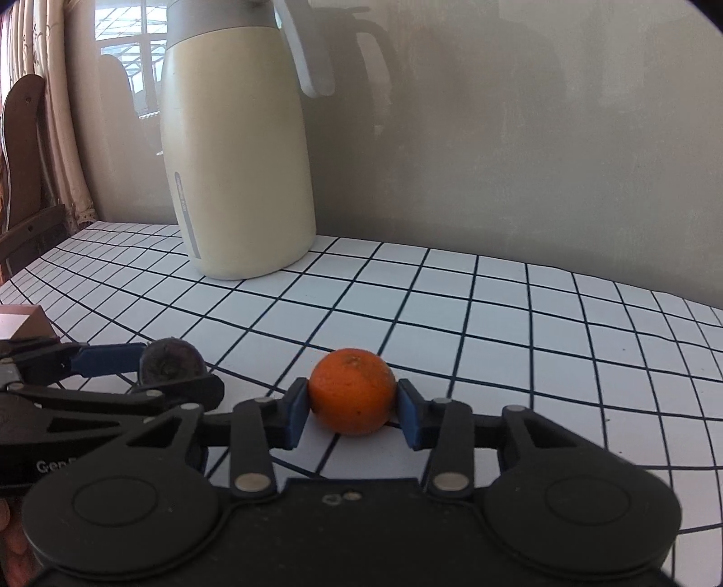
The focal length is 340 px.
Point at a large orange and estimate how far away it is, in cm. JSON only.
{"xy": [352, 386], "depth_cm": 12.2}
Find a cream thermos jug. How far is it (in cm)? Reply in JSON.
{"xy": [232, 123], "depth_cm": 21.1}
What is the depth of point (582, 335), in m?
0.19
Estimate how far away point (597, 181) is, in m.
0.23
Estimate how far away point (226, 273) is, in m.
0.28
